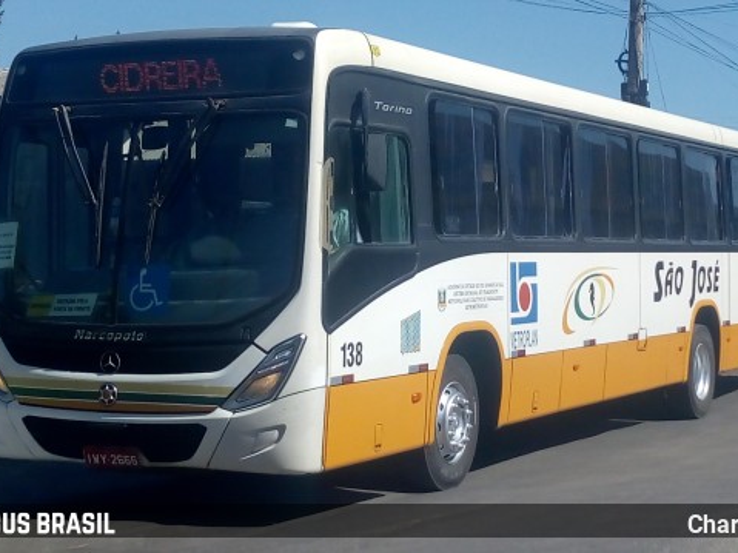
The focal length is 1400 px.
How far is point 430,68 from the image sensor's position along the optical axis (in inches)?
418

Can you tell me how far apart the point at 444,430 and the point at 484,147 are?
93.8 inches

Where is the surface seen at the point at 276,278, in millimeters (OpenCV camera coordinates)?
(-590, 10, 8932)

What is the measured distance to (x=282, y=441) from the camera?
8.82 m

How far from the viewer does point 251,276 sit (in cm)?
897

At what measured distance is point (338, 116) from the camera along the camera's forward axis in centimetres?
931

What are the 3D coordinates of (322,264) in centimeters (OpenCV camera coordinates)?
(-30, -8, 904)

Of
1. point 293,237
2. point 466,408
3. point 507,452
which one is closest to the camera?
point 293,237

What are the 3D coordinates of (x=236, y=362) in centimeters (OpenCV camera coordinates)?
(-84, 55, 886)

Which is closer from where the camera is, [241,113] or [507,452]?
[241,113]

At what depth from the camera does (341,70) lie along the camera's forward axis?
9.38 m

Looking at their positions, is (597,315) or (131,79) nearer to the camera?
(131,79)

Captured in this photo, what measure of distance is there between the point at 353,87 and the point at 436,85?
4.31ft

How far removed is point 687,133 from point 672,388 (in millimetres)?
2932

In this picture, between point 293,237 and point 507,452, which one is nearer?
point 293,237

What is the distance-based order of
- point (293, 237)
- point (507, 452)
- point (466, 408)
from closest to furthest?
point (293, 237) → point (466, 408) → point (507, 452)

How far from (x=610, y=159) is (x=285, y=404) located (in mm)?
6127

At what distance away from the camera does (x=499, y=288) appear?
11.4m

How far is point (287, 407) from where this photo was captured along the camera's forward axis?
8.81 m

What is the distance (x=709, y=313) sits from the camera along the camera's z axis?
16453 mm

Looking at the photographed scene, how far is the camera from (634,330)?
1418 centimetres

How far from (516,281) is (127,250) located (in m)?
3.79

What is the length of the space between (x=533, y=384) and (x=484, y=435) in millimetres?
1478
